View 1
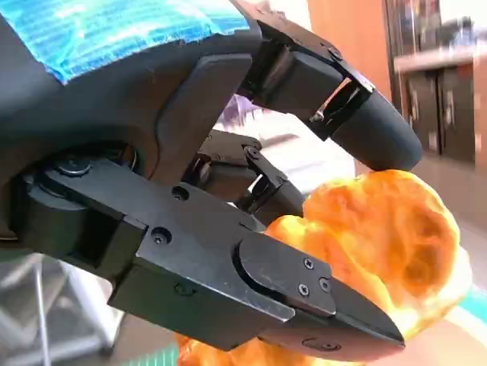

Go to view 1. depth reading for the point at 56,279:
1.09 m
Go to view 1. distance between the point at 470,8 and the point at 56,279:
2.94 m
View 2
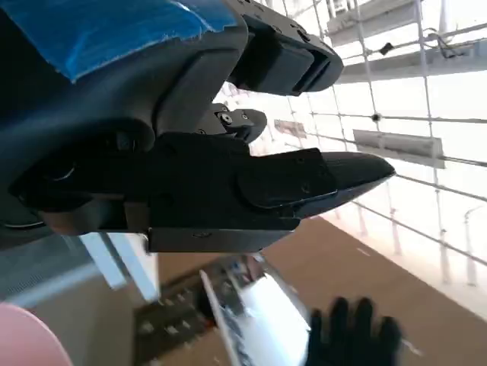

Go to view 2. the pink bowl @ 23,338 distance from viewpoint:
0.29 m
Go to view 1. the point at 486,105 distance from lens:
1.97 m
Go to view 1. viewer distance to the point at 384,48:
2.99 m
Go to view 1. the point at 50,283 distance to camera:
1.07 m
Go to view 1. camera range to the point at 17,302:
1.00 m
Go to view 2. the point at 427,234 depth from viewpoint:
2.64 m
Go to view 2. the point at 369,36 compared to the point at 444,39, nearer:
the point at 444,39
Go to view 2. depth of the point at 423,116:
2.29 m
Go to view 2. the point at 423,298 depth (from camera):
2.02 m
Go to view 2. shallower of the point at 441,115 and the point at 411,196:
the point at 441,115
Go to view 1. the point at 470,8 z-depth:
2.20 m
